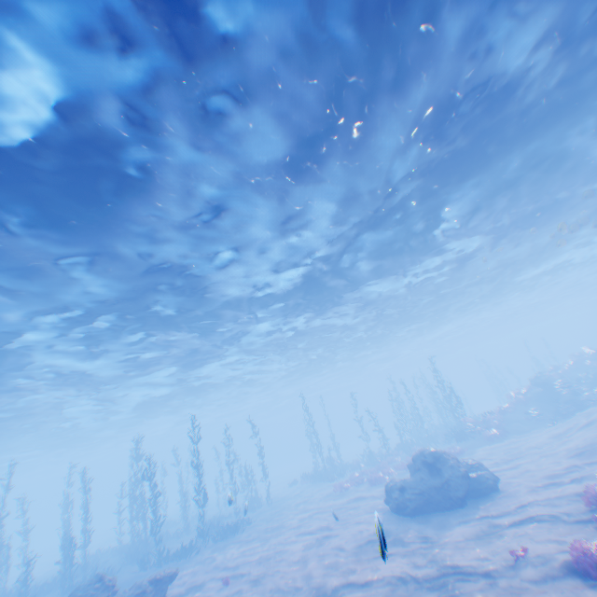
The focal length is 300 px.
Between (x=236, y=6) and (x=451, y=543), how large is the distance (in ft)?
52.3

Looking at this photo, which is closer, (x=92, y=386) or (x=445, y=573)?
(x=445, y=573)

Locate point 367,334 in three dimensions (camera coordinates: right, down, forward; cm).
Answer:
(794, 416, 3456)

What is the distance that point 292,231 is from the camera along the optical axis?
1374 centimetres

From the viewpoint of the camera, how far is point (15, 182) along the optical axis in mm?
8320

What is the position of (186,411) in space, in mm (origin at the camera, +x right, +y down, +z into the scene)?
(-17369, 17513, 46125)

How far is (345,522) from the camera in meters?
15.1

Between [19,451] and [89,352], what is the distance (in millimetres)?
33722

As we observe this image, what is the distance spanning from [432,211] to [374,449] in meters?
39.0

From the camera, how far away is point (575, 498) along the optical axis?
9.98 metres

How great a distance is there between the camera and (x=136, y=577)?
16.8 metres

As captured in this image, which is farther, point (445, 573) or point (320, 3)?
point (445, 573)

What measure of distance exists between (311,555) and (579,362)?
34.4 metres

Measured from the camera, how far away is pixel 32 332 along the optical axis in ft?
49.7

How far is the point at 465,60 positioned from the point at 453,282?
20614 millimetres

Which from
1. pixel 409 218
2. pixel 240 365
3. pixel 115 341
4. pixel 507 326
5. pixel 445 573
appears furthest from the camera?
pixel 507 326

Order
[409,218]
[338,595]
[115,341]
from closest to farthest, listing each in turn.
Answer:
[338,595], [409,218], [115,341]

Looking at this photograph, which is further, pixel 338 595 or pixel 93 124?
pixel 338 595

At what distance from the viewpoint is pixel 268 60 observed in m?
7.40

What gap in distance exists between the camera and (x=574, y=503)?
31.9 ft

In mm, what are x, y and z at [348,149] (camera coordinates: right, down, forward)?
(1754, -5230, 10492)

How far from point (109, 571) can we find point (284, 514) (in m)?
11.4

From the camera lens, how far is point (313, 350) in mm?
34250
